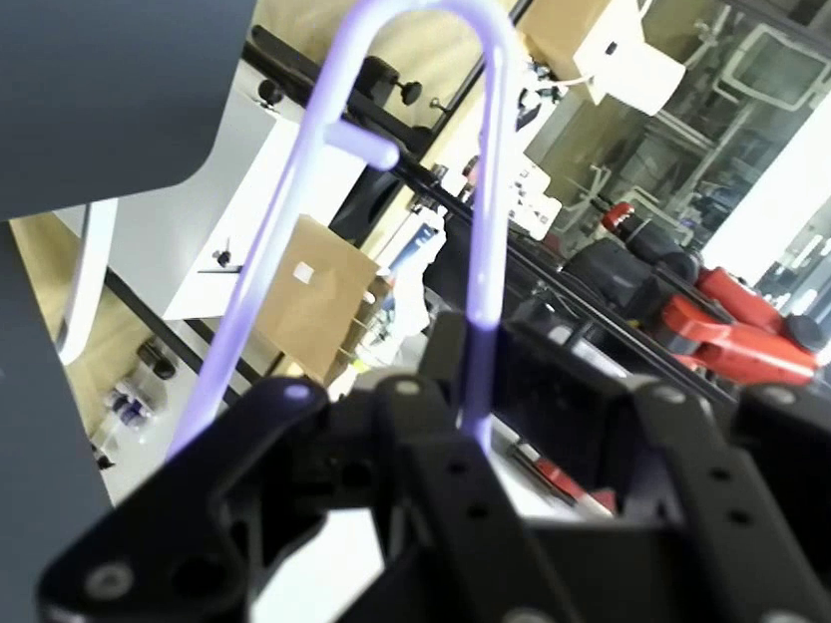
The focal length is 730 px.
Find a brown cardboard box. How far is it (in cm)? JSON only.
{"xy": [327, 271], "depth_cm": 144.0}
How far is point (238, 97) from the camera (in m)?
1.323
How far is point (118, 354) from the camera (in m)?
2.430
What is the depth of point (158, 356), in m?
2.512
